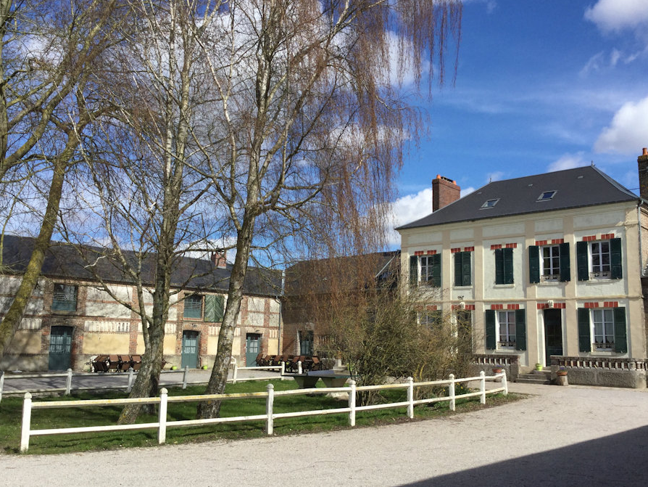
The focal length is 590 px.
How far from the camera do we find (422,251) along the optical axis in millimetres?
24521

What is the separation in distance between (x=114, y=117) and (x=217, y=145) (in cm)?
167

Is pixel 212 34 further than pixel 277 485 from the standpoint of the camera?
Yes

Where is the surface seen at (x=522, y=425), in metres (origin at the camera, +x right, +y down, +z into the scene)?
(3.36, 3.07, 9.82)

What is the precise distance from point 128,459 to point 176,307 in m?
21.1

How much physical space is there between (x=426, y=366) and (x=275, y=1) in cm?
781

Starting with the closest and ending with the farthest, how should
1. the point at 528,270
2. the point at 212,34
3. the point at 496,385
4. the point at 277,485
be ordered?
the point at 277,485
the point at 212,34
the point at 496,385
the point at 528,270

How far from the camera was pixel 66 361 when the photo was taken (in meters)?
24.0

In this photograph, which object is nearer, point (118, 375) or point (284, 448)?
point (284, 448)

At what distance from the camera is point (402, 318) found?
11719 mm

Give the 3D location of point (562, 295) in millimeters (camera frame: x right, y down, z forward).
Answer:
(8409, 1813, 20546)

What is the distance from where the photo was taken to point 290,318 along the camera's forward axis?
1220 inches

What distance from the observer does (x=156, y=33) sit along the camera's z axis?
920cm

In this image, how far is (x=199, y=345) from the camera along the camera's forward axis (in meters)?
28.4

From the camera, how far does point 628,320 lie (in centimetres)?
1899

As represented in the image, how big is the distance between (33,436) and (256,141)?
5.32 metres

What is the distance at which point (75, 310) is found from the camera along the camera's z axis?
2437 centimetres

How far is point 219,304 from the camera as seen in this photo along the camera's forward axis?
95.9 feet

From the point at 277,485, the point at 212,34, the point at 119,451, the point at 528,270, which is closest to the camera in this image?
the point at 277,485

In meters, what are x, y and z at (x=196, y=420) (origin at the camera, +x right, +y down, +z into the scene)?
(-1.76, 2.45, 8.10)

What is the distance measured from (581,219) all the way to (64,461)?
18535 mm

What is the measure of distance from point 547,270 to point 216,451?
16.8 metres

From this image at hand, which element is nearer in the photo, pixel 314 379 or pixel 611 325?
pixel 314 379
